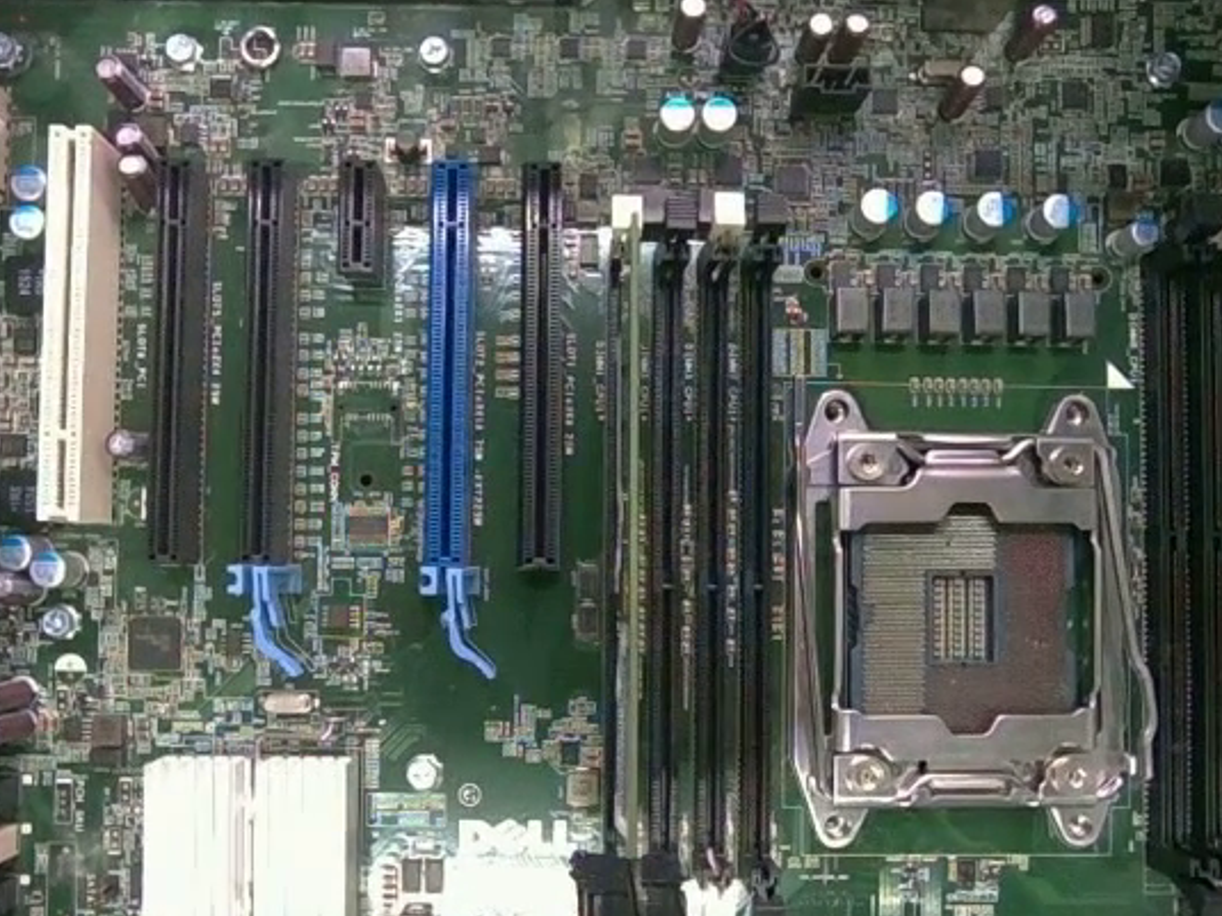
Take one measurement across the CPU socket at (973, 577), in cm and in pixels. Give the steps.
True size ~ 8.3 cm
Endpoints: (973, 437), (973, 805)
Size in pixels = 805 - 437 = 368 px
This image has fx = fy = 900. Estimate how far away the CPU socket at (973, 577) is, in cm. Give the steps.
Depth = focal length * true size / size in pixels = 900 * 8.3 / 368 = 20.3 cm
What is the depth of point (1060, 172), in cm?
21.0
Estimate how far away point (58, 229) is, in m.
0.192
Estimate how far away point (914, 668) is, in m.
0.203
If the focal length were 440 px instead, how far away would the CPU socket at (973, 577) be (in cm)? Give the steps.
Depth = focal length * true size / size in pixels = 440 * 8.3 / 368 = 9.9 cm
